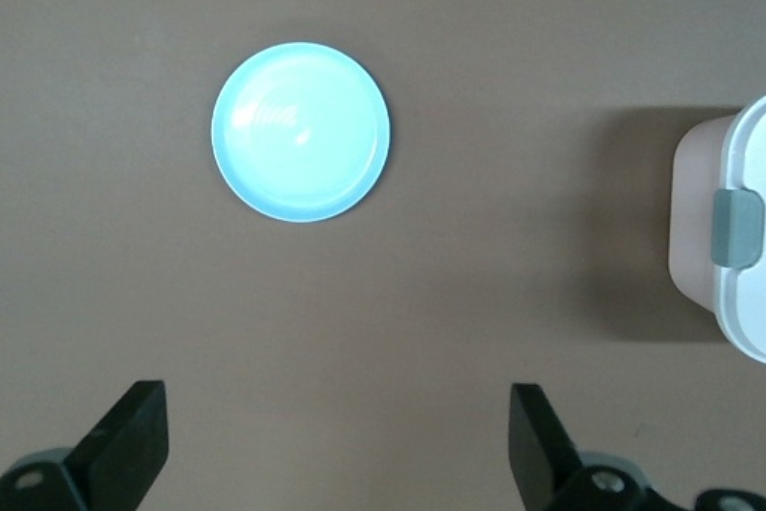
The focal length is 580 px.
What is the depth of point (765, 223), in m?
0.478
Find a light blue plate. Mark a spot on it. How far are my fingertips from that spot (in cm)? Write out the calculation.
Where the fingertips would meet: pixel (337, 416), depth ≈ 16.4 cm
Light blue plate: pixel (301, 120), depth ≈ 61.3 cm
Ahead = object depth − fingertip depth = 61.3 − 16.4 = 44.9 cm
Right of the fingertips ≈ -6.7 cm
Down from the fingertips ≈ -14.1 cm
Total distance = √(ahead² + right² + down²) = √(44.9² + (-6.7)² + (-14.1)²) = 47.5 cm
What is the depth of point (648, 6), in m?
0.615
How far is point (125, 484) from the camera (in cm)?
12.7
